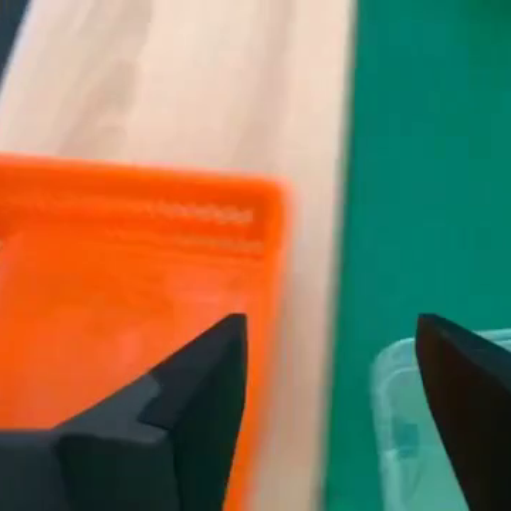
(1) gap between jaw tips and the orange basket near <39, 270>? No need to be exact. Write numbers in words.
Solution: one hundred sixty-three millimetres
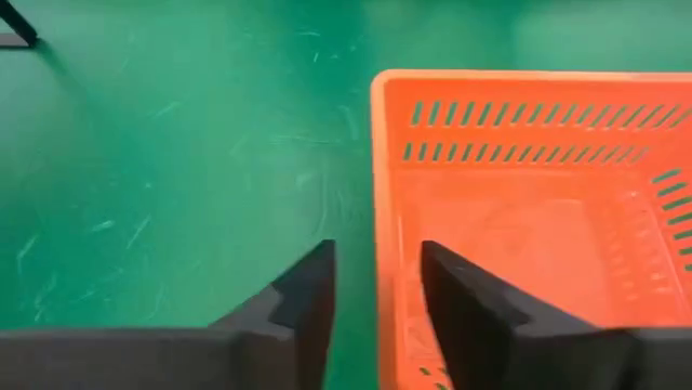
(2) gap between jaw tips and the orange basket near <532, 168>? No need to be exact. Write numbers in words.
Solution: ninety-four millimetres
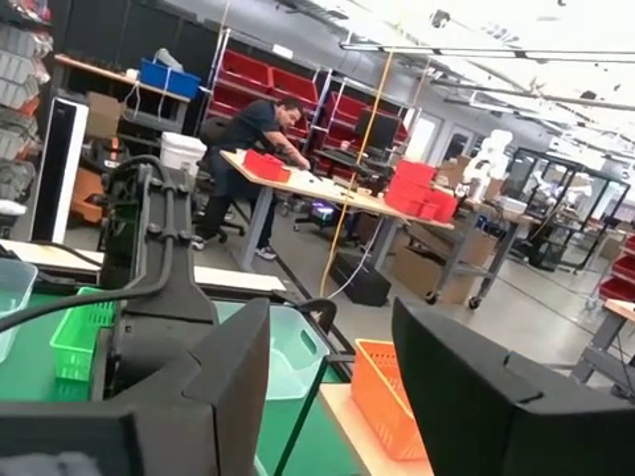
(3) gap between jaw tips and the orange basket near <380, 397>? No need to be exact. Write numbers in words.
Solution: three hundred five millimetres
